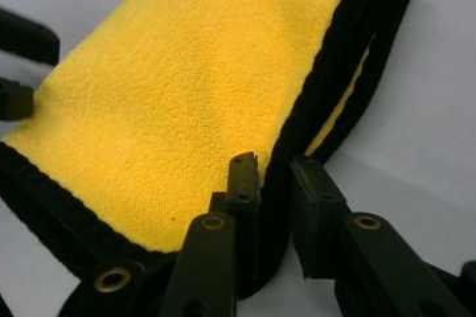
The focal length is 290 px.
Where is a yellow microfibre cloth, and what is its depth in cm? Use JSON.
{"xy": [198, 82], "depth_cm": 12.0}
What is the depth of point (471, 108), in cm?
11.8
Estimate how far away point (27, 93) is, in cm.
13.7
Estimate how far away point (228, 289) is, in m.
0.049
